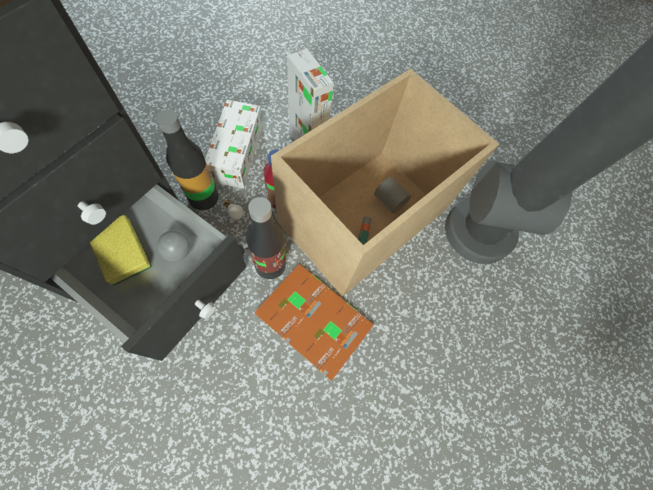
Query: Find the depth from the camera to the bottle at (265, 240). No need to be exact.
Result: approx. 535 mm
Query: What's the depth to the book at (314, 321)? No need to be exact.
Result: approx. 647 mm
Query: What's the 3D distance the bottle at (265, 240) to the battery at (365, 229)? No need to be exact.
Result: approx. 247 mm
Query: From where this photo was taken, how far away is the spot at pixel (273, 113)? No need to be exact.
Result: approx. 835 mm
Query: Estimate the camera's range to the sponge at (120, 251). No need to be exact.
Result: approx. 639 mm
